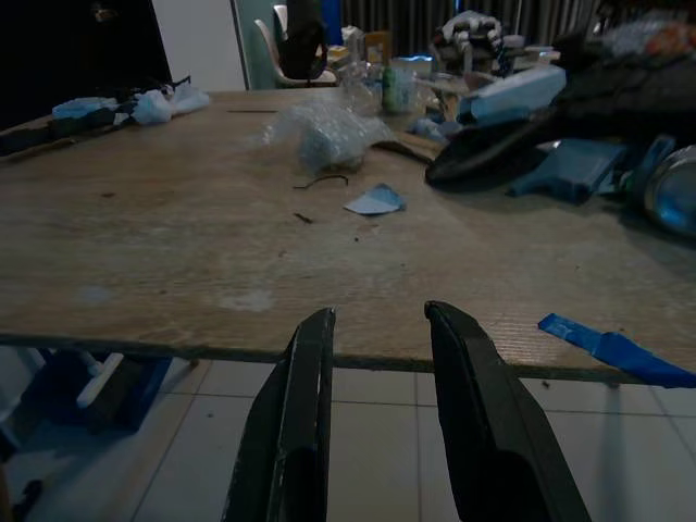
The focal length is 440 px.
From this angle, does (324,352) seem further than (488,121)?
No

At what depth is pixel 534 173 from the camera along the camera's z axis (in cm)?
34.8

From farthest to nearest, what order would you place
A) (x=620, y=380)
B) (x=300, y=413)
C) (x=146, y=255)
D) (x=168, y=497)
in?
(x=168, y=497) > (x=146, y=255) > (x=620, y=380) > (x=300, y=413)

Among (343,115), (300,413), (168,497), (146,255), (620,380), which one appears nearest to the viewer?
(300,413)

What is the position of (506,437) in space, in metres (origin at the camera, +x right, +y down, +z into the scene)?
(0.023, 0.028, 0.067)

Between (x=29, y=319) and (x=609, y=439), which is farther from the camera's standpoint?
(x=609, y=439)

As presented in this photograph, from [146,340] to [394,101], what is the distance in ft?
1.51

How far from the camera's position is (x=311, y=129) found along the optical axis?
0.41 meters

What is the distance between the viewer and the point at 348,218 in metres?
0.34

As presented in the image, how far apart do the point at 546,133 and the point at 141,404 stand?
3.828 feet

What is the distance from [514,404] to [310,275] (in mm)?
205

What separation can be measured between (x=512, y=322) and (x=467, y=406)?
6.26 inches

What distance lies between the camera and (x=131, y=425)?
110.0cm

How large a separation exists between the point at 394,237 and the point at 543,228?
10.0 centimetres

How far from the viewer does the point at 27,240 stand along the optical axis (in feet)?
1.13

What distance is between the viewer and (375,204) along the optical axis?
0.35 m

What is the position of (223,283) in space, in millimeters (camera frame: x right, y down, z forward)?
(-77, 18, 269)

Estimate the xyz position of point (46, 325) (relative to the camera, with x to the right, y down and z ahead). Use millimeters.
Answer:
(-171, 40, 248)

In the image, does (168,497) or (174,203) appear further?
(168,497)

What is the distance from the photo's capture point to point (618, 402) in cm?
107.4

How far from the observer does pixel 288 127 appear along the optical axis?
0.42 m

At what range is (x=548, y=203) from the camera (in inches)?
12.91

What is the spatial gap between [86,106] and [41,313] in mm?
570
